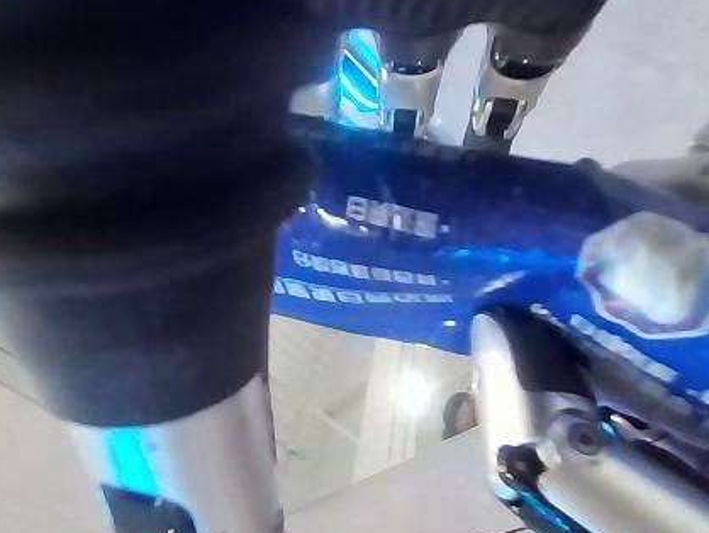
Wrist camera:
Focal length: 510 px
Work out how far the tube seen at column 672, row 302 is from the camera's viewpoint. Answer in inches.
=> Approximately 4.2 in.
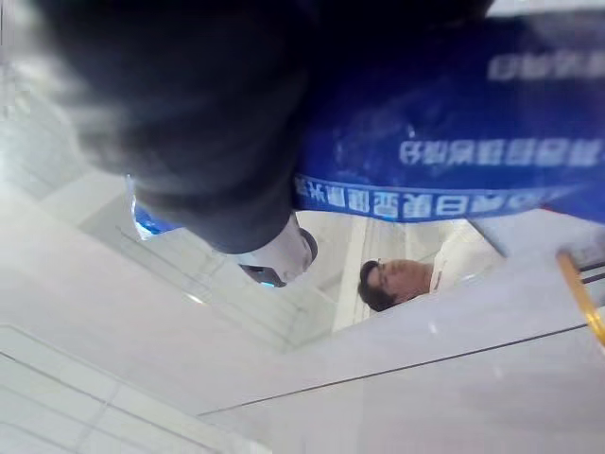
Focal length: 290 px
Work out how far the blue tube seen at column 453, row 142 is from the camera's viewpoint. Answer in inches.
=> Approximately 3.5 in.
